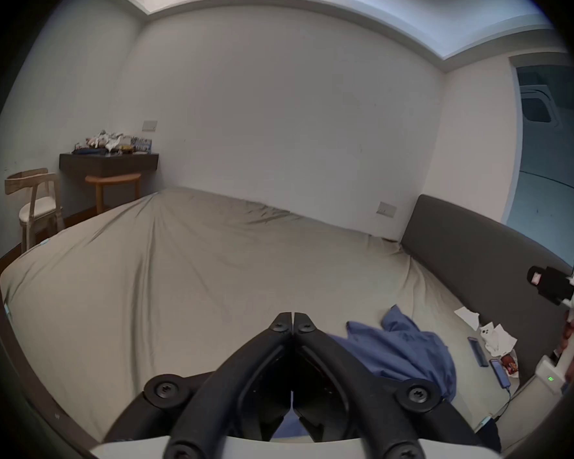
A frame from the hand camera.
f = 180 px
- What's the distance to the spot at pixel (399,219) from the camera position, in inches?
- roughly 55.9in
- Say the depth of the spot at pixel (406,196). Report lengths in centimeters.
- roughly 134.7cm
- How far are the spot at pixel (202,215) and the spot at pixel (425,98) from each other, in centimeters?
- roughly 198.0cm
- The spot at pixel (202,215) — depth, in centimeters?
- roughly 93.7cm
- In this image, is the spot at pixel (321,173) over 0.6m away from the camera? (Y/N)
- Y
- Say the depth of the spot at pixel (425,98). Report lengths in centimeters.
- roughly 103.4cm
